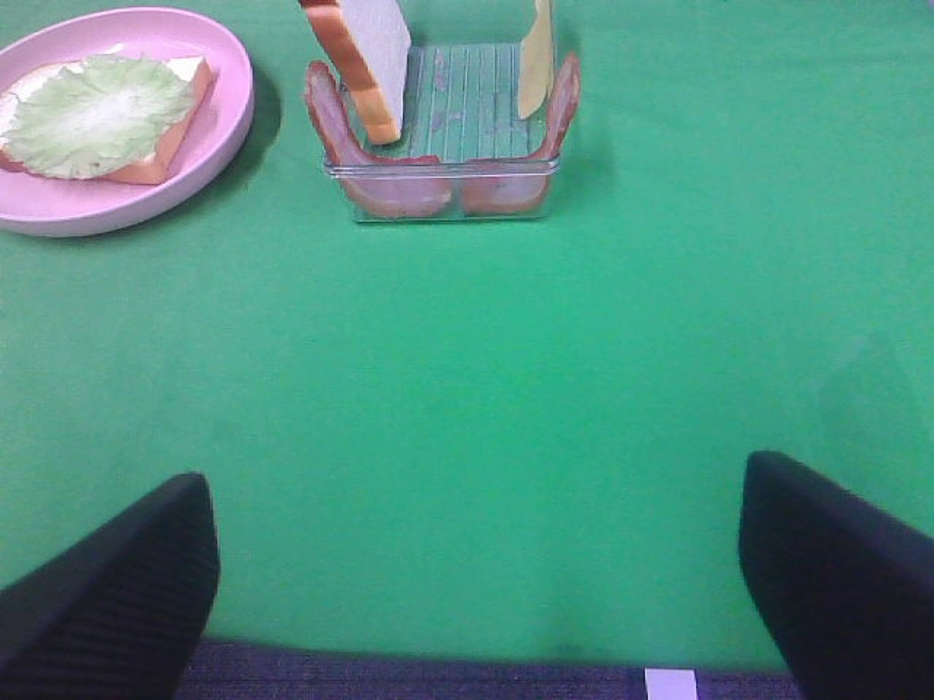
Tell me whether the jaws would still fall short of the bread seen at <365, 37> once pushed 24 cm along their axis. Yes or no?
Yes
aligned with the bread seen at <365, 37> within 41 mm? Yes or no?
No
